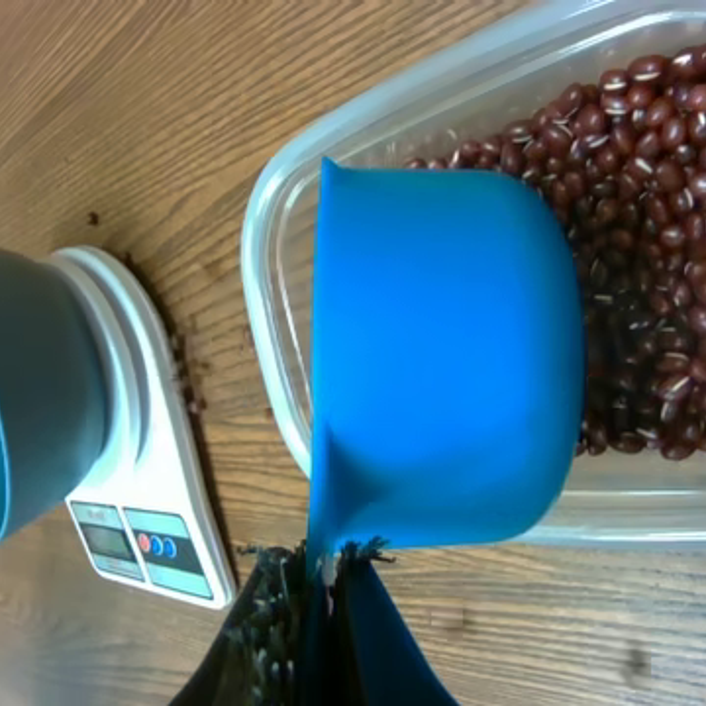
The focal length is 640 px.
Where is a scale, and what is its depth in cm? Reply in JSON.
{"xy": [138, 506], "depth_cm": 38.3}
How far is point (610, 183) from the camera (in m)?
0.153
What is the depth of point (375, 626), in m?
0.067
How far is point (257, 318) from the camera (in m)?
0.200
